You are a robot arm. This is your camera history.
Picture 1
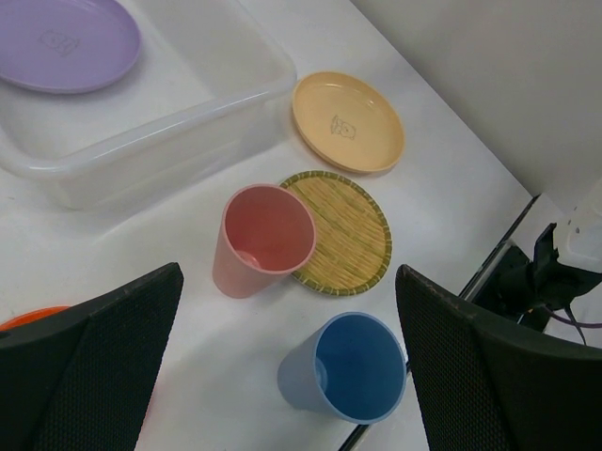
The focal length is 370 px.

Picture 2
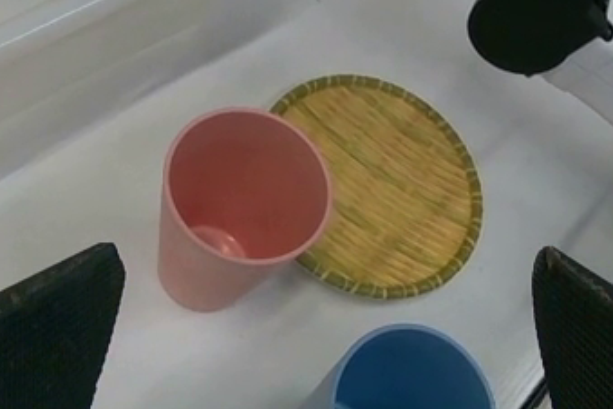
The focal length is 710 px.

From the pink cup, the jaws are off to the right as seen in the photo.
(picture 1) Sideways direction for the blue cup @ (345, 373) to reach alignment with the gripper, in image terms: left.
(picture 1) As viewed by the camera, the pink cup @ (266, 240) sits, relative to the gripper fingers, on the left.
